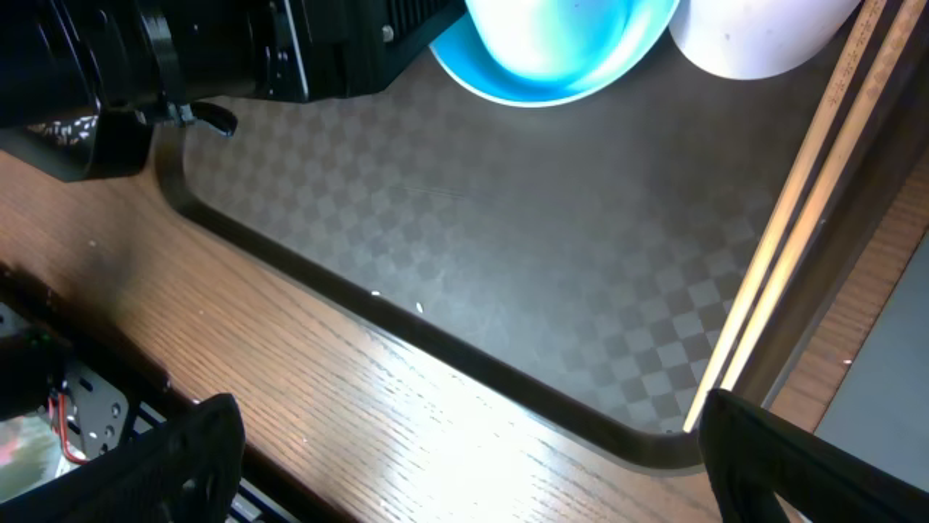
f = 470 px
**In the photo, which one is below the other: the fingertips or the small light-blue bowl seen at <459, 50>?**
The fingertips

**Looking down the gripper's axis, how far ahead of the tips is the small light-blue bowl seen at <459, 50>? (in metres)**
About 0.181 meters

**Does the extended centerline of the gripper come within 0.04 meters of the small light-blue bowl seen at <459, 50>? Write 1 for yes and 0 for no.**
0

